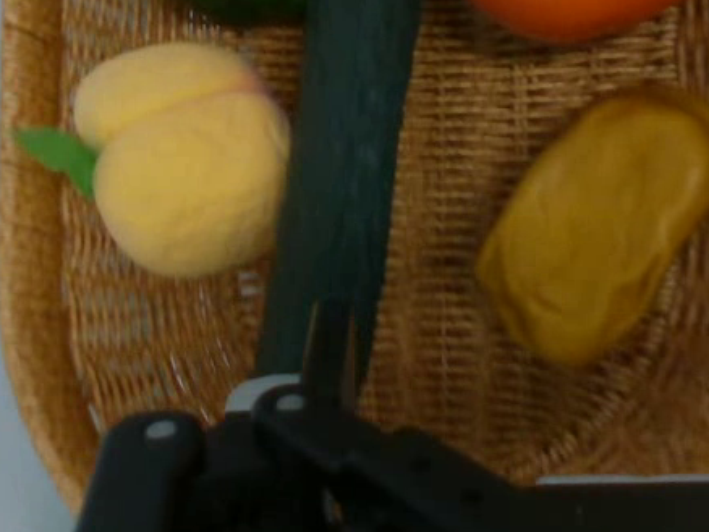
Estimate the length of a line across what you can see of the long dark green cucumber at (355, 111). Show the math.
True span ≈ 3.4 cm
Endpoints: (299, 104), (401, 118)
Span in pixels = √((401 - 299)² + (118 - 104)²) = 103 px
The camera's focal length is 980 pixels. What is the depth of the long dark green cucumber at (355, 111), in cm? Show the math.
Distance = focal length × true span / span in pixels = 980 × 3.4 / 103 = 32.3 cm
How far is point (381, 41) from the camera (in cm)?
32.2
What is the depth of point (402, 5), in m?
0.329
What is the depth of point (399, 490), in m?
0.110
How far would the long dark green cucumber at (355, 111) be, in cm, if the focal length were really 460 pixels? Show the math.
Distance = focal length × true span / span in pixels = 460 × 3.4 / 103 = 15.2 cm
